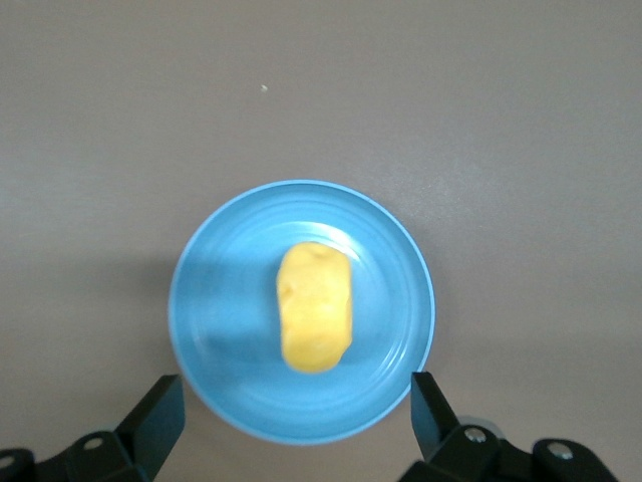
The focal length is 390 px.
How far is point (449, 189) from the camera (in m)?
0.31
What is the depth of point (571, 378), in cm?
30.9
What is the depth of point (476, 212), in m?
0.31
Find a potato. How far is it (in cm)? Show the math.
Pixel: (316, 319)
Endpoints: (314, 243), (314, 373)
Apparent size = 373 - 243 = 130 px
Actual size ~ 8.9 cm
Depth = focal length * actual size / apparent size = 390 * 8.9 / 130 = 26.7 cm
